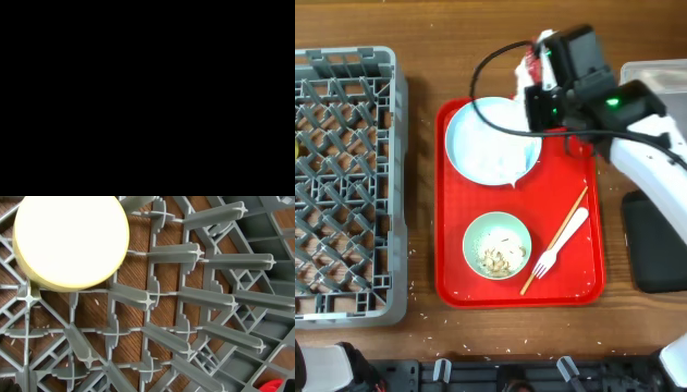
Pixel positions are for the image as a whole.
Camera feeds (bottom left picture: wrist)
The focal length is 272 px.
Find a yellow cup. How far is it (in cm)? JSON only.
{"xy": [72, 233], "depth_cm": 13.5}
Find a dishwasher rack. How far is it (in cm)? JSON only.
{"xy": [218, 297], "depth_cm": 22.5}
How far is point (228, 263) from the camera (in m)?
0.267
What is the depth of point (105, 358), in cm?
26.5
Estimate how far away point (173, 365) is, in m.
0.282
